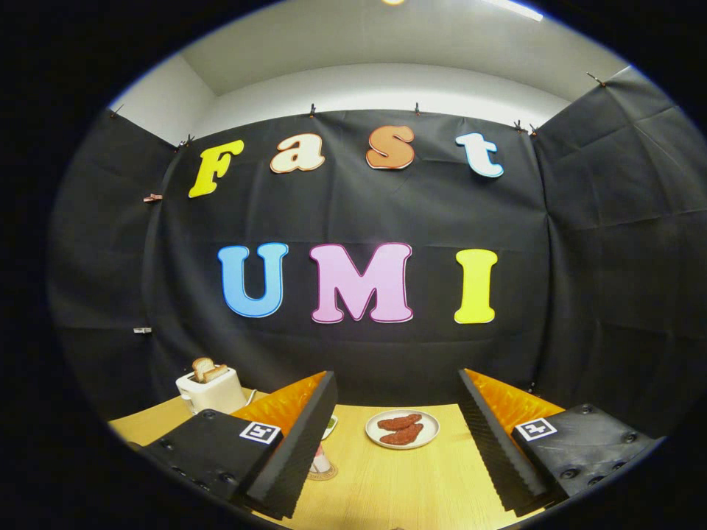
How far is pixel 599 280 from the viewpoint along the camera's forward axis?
0.49 meters

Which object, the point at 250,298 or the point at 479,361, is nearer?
the point at 479,361

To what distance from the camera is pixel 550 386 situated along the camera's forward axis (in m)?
0.61

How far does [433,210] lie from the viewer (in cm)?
82.1

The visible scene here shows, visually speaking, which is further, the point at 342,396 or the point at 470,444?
the point at 342,396

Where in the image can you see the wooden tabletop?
(392, 486)

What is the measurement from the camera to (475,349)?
0.74 m

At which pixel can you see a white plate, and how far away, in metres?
(402, 428), 0.500 metres

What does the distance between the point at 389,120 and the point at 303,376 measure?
1.27 m

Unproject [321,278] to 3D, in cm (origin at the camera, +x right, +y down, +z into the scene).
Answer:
(-11.2, 5.3, 83.2)

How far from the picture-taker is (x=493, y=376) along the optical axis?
0.72 metres

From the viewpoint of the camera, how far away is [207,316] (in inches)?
34.51

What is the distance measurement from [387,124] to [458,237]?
667 mm

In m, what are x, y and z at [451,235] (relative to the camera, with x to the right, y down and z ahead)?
(0.342, -0.122, 0.801)

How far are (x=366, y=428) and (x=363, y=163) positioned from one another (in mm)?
1028

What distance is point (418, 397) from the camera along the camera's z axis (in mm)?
743

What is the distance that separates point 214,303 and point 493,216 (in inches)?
46.55

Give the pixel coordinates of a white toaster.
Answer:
[210,390]

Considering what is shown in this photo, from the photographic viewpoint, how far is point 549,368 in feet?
2.13

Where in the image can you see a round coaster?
[323, 475]
